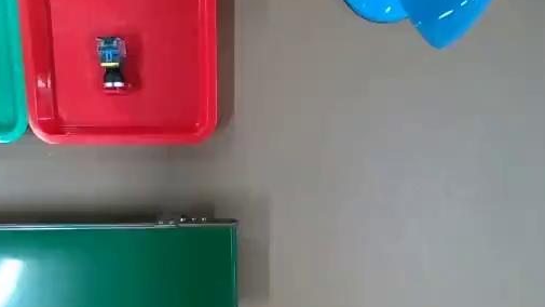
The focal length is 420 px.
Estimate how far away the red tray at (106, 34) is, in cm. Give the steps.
Actual size ≈ 25.9 cm
Edges: (23, 34), (216, 34)
Apparent size = 216 − 23 = 193 px
Depth = focal length × actual size ÷ apparent size = 420 × 25.9 ÷ 193 = 56.4 cm
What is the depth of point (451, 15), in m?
0.297
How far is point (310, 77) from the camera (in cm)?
59.4
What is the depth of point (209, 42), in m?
0.558
